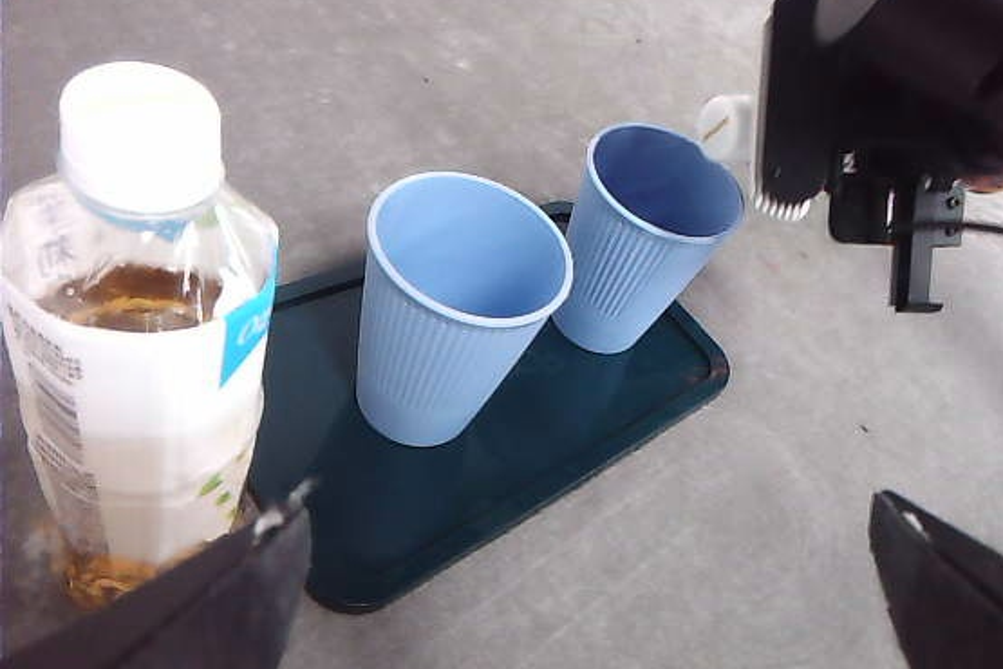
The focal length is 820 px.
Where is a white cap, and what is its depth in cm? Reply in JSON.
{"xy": [138, 122], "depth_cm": 17.2}
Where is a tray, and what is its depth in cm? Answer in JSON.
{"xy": [400, 512], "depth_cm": 36.5}
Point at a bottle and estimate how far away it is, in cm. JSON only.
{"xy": [138, 266], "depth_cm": 18.8}
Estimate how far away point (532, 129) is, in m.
0.589
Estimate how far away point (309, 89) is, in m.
0.527
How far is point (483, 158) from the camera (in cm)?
54.8
